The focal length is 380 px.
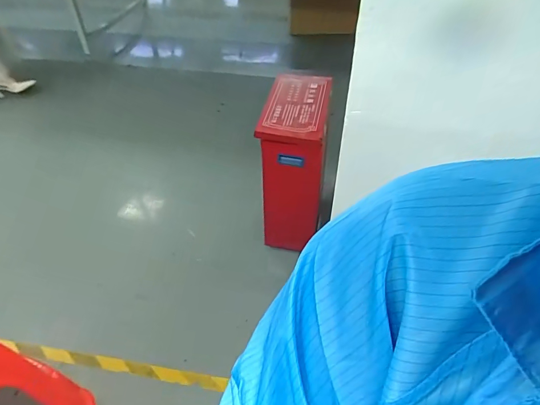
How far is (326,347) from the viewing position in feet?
0.72

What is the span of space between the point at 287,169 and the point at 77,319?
114.2 centimetres

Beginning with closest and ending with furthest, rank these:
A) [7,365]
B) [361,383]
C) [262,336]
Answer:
[361,383] → [262,336] → [7,365]

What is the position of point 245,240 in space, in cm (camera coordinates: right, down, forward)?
(-10.0, 15.6, 157.1)

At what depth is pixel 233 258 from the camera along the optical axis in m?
1.57

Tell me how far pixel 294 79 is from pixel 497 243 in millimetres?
1146

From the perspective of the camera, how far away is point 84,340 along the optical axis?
5.228ft

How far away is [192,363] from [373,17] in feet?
4.86

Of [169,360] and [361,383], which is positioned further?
[169,360]

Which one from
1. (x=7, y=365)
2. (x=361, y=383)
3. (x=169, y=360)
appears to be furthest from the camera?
(x=169, y=360)

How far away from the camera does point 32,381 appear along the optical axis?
84.0 centimetres

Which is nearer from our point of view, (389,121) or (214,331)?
(389,121)

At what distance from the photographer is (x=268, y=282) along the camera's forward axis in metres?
1.53

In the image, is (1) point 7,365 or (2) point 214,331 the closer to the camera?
(1) point 7,365

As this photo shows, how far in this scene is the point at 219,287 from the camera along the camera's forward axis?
1580 mm

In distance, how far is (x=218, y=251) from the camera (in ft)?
5.22

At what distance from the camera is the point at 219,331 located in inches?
63.04

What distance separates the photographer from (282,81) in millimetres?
1219

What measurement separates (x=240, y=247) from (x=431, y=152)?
92.4 centimetres

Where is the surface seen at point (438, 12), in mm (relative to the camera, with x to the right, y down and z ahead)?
(268, -302, 608)

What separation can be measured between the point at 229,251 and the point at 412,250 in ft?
4.69

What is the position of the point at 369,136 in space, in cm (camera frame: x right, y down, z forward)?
(21.2, -14.1, 81.2)

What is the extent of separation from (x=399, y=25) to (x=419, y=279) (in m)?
0.58
